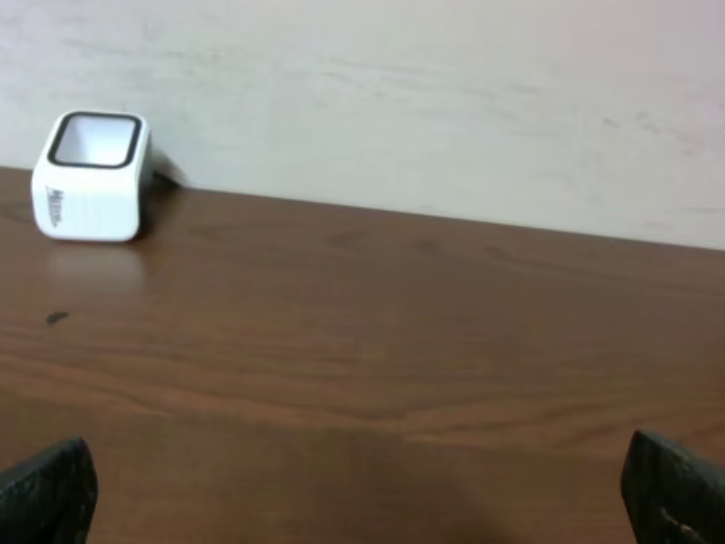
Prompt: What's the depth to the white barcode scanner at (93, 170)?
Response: 17.8 inches.

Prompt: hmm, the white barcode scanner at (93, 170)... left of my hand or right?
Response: Left.

